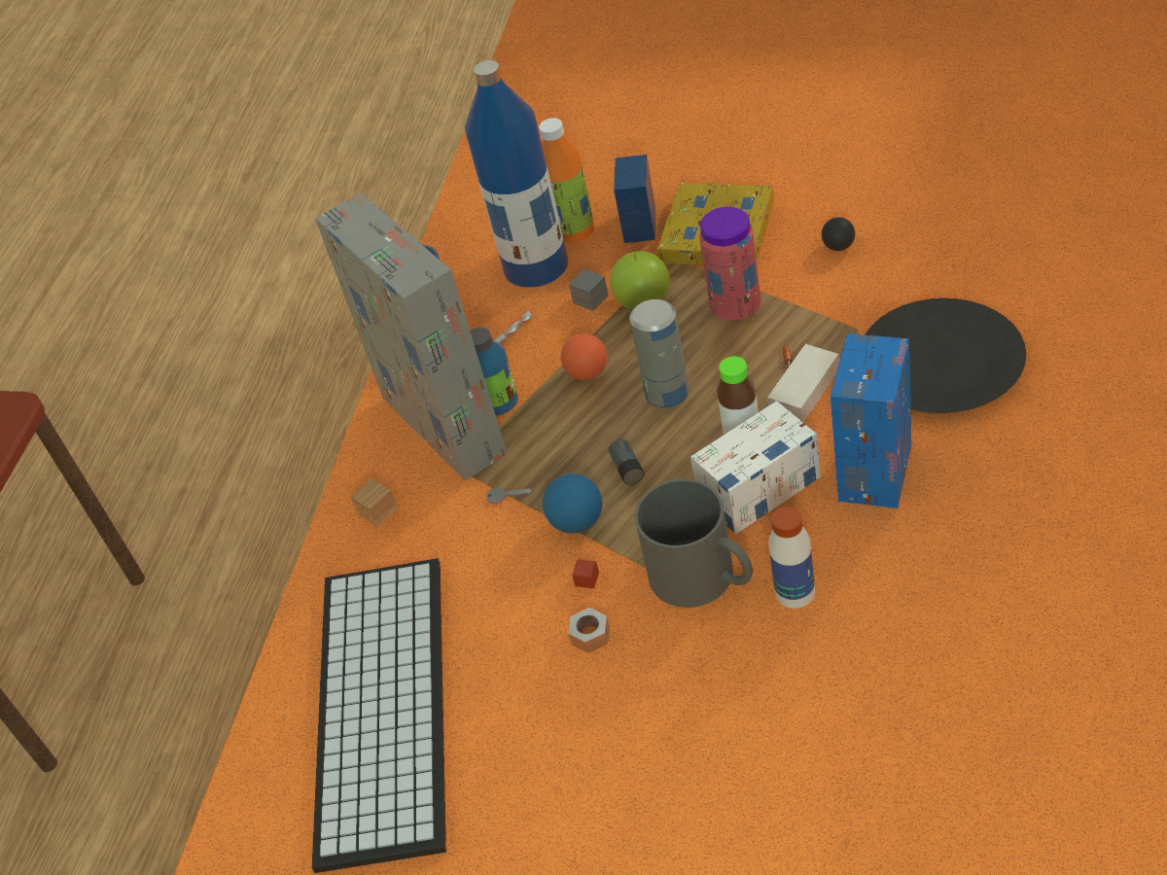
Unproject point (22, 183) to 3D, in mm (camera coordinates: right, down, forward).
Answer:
(-1344, -610, 3716)

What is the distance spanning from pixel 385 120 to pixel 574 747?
93.91 inches

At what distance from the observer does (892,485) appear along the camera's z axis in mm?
1656

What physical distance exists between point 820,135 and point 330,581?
0.940 metres

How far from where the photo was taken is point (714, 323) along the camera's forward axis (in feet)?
6.322

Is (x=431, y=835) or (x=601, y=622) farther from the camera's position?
(x=601, y=622)

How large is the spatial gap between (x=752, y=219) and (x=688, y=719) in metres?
0.742

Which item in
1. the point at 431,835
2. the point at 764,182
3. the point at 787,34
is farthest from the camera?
the point at 787,34

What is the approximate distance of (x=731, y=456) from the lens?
1.673m

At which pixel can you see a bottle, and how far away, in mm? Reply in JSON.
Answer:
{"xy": [735, 394], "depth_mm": 1710}

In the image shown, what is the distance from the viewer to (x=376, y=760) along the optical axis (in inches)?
61.37

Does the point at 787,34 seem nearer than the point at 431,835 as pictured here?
No

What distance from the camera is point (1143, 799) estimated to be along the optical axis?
140.8cm

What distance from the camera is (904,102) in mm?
2167

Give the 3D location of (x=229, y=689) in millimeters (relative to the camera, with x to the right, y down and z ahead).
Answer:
(-588, 420, 2578)

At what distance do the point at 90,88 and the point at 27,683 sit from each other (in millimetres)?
1871

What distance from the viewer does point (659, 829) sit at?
146.9 cm

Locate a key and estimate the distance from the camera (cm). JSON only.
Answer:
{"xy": [501, 494], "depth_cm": 178.8}

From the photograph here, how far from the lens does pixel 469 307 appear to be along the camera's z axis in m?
2.027
